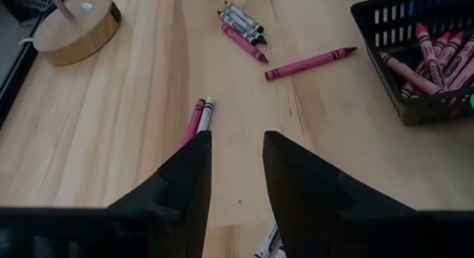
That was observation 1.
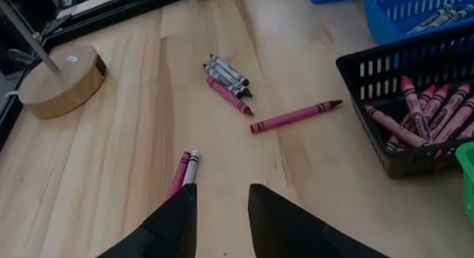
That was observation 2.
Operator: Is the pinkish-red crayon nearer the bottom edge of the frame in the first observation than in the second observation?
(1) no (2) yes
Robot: 1
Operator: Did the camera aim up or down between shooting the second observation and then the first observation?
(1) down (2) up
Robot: 1
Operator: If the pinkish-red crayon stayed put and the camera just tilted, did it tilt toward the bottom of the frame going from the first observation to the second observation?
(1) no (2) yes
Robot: 1
